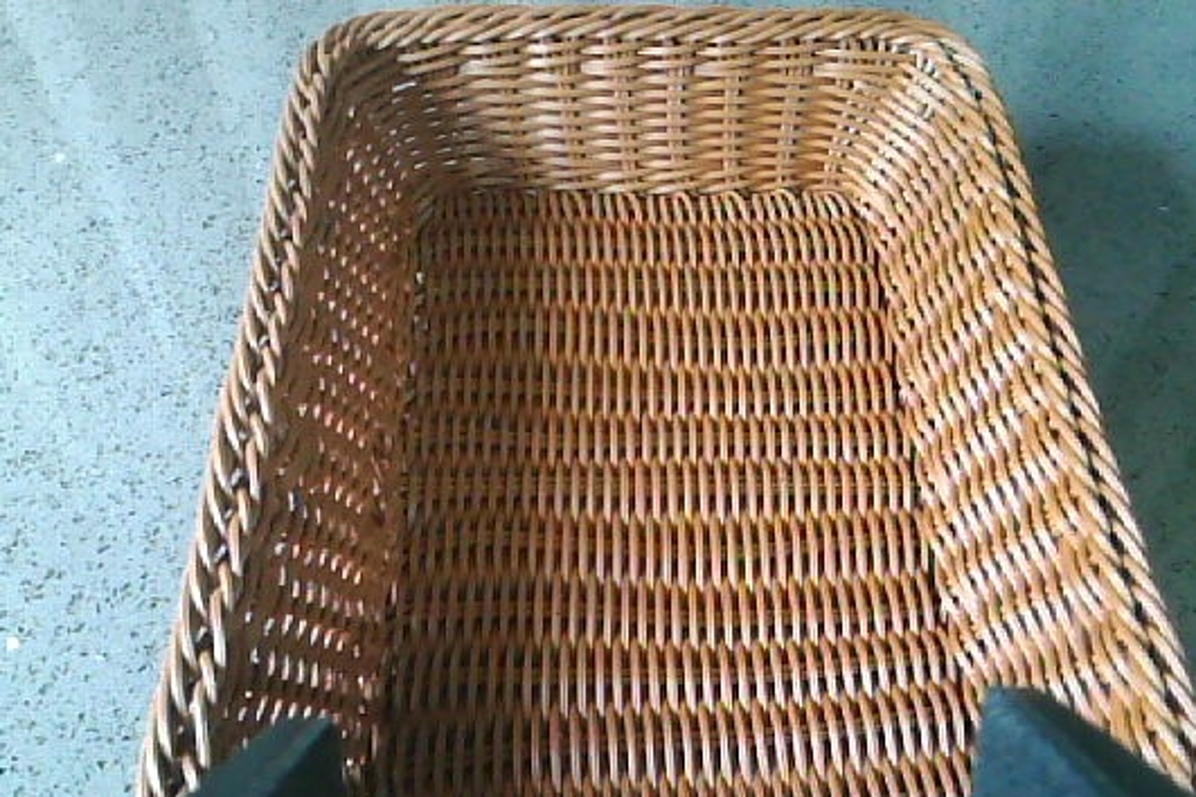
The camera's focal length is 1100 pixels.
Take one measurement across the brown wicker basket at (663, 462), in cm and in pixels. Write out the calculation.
Real span ≈ 24.0 cm
Opposite edges: (194, 551), (1126, 512)
Apparent span = √((1126 − 194)² + (551 − 512)²) = 933 px
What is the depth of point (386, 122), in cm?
40.2
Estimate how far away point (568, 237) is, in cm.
41.5
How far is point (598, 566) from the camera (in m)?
0.340
